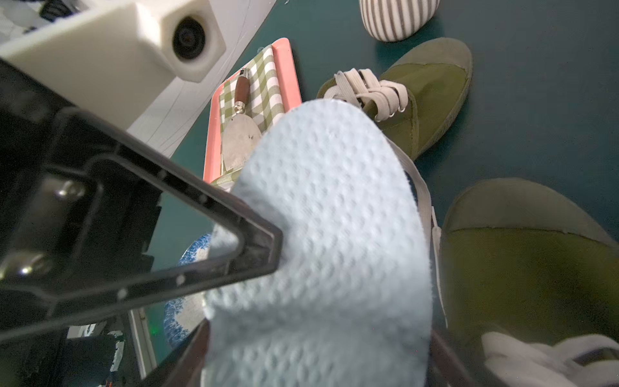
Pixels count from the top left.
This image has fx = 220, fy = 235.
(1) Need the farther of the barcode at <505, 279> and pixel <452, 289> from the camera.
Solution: Barcode not visible
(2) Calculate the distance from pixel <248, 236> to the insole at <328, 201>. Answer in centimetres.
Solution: 3.0
